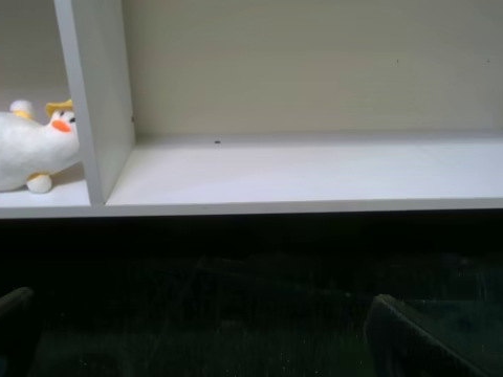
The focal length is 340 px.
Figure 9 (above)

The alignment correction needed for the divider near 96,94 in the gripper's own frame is 9.8 centimetres to the left and 0.6 centimetres up.
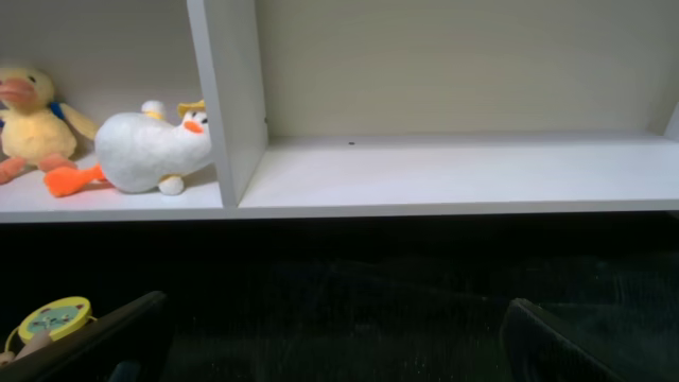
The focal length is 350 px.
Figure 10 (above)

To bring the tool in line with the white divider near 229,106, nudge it left.
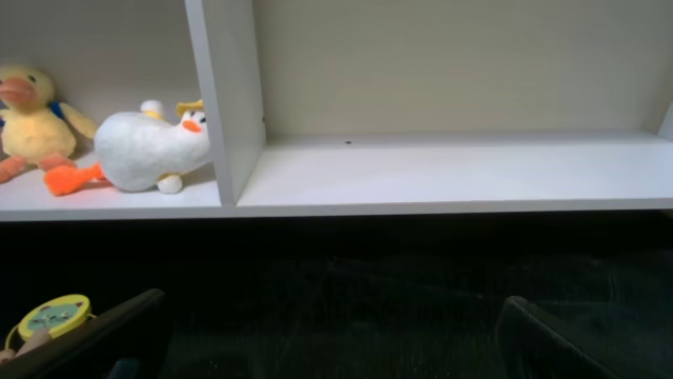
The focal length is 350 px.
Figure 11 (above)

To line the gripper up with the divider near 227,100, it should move 9.8 centimetres to the left and 0.2 centimetres up.
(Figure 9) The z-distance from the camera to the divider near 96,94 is 30.1 centimetres.
